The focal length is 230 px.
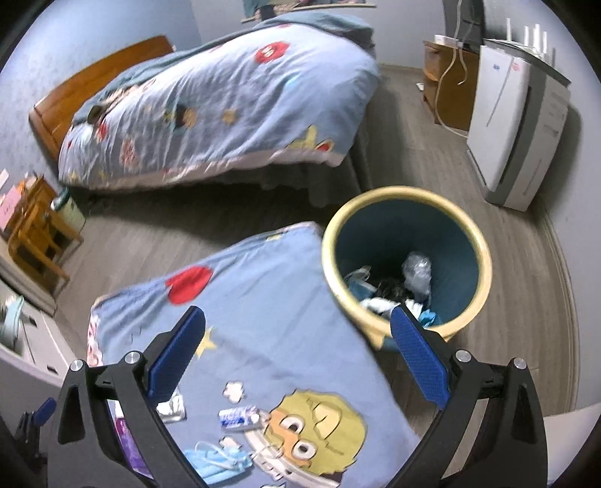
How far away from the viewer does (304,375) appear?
25.1 centimetres

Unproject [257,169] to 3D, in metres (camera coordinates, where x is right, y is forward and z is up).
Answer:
(-0.099, 0.548, 0.192)

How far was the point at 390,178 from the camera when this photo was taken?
2.572 ft

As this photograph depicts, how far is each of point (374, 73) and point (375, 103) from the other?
1219 millimetres

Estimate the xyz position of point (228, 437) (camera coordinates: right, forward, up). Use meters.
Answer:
(-0.088, 0.210, -0.245)

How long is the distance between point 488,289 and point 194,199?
3.246 feet

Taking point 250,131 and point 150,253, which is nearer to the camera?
point 250,131

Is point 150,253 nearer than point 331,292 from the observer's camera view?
No

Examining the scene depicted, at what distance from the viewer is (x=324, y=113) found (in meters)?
0.307

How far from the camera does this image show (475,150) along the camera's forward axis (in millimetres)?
716

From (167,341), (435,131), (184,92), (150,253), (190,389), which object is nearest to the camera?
(167,341)

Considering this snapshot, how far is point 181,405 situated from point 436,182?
97.4 centimetres

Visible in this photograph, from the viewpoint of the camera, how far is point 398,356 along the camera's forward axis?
440mm

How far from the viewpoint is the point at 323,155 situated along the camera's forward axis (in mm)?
331

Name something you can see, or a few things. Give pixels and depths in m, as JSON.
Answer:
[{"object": "bin", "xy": [408, 259], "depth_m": 0.438}]

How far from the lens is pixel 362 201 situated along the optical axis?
0.366 m

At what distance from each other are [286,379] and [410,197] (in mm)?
346

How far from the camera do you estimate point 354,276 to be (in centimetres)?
45.5
